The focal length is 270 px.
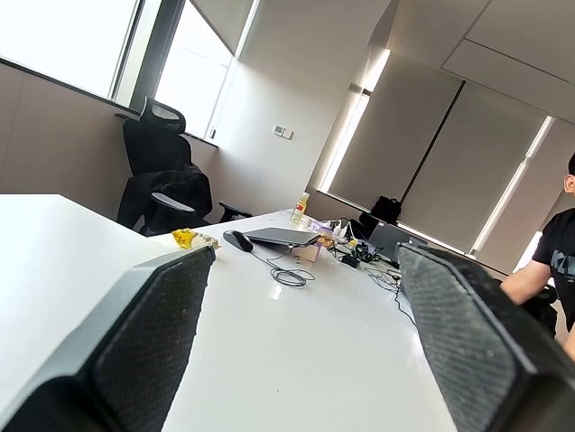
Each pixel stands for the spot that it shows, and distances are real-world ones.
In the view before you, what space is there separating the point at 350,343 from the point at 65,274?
1.609ft

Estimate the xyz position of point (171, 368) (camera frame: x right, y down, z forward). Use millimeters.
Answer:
(-30, 40, 70)

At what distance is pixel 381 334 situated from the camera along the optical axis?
629 mm

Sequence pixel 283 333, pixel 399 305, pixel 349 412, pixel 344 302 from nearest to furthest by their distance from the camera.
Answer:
pixel 349 412
pixel 283 333
pixel 344 302
pixel 399 305

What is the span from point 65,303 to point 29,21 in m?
1.416

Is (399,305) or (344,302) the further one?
(399,305)

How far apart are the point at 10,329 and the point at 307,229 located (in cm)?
124.3

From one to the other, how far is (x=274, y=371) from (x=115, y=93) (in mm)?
1886

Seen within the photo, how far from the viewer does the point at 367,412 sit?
36.6 cm

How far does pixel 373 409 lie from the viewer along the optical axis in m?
0.374

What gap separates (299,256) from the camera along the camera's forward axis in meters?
0.981

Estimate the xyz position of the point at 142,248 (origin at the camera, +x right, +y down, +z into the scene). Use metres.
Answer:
(-0.289, 0.065, 0.555)

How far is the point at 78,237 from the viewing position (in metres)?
0.497

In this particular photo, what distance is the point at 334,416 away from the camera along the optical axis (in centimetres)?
33.5

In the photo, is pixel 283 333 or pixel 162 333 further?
pixel 283 333

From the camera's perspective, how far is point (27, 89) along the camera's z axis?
1085 mm

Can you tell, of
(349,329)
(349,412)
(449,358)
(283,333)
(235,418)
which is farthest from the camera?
(349,329)

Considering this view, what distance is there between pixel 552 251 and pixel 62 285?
1323 millimetres

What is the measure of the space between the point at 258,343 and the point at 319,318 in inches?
7.80

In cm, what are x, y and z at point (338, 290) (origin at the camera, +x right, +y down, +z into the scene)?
(15.3, 22.5, 80.5)

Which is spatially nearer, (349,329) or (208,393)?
(208,393)

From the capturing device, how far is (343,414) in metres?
0.344

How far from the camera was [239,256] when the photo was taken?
0.739 meters
